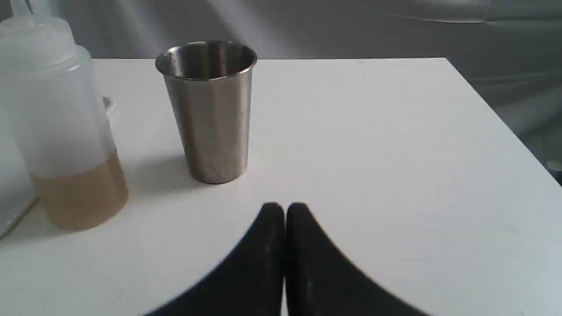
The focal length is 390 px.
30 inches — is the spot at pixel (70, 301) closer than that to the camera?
Yep

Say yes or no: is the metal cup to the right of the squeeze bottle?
Yes

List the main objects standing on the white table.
Metal cup, squeeze bottle

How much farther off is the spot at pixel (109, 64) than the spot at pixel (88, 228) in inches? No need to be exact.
11

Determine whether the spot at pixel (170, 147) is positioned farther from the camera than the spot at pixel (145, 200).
Yep

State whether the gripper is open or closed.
The gripper looks closed, with its two dark fingertips almost touching.

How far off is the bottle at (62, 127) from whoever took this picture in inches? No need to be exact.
11

